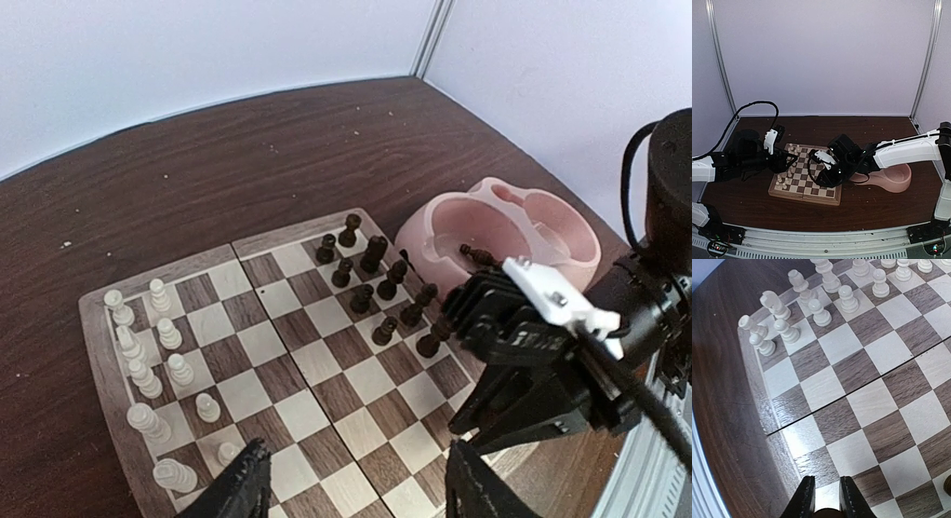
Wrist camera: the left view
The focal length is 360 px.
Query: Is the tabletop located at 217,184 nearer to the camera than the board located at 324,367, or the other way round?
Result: The board
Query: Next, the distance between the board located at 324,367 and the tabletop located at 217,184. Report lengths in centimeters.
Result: 25.1 centimeters
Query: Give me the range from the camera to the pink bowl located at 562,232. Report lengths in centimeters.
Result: 46.5 centimeters
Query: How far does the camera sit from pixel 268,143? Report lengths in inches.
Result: 17.9 inches
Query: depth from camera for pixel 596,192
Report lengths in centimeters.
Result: 60.9 centimeters
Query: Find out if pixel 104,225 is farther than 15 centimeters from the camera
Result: Yes
